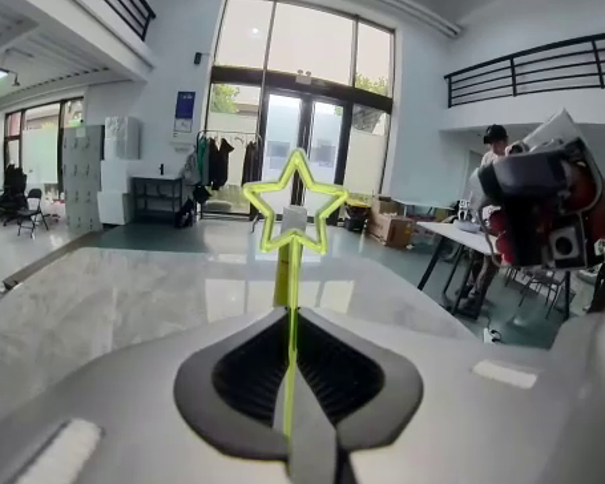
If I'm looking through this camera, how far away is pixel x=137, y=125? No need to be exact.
219 cm.

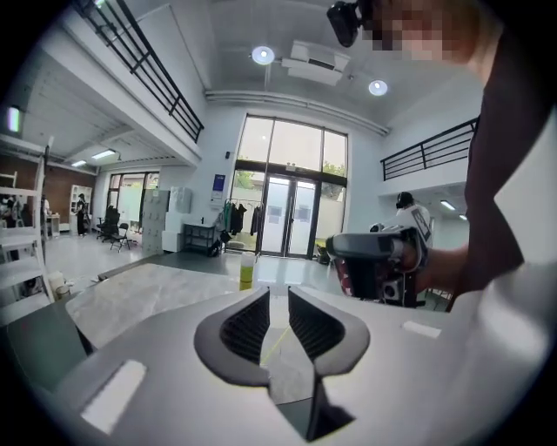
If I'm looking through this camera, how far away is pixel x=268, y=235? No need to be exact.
378 cm.

